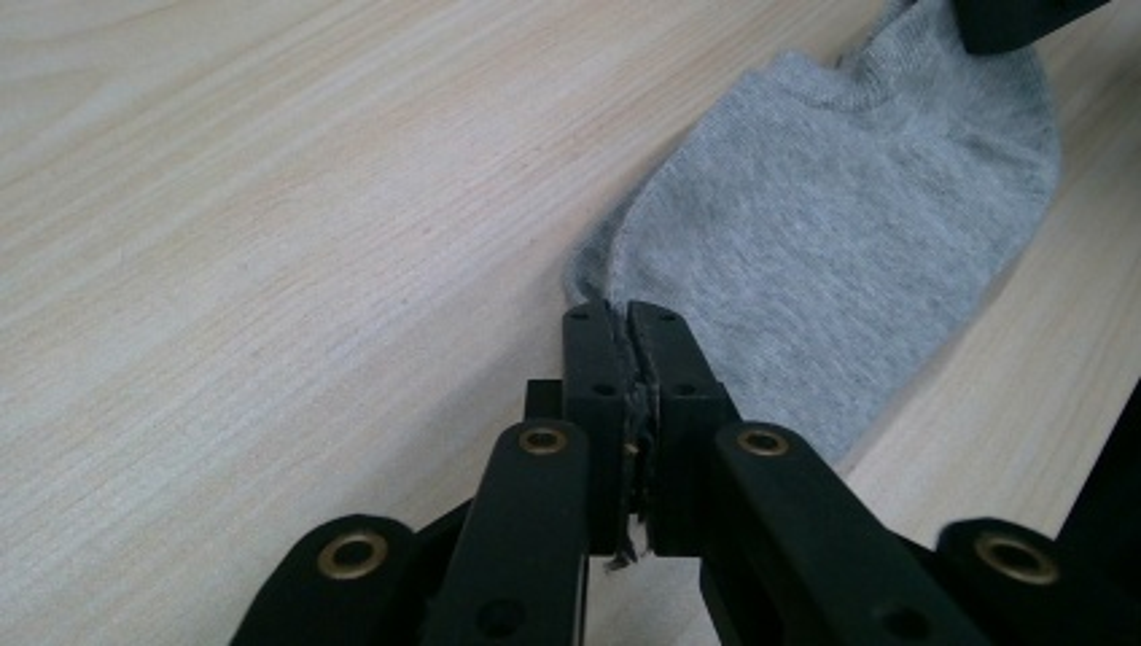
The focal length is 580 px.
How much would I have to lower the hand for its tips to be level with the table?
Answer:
0.7 inches
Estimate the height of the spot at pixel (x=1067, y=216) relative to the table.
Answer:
0.0 inches
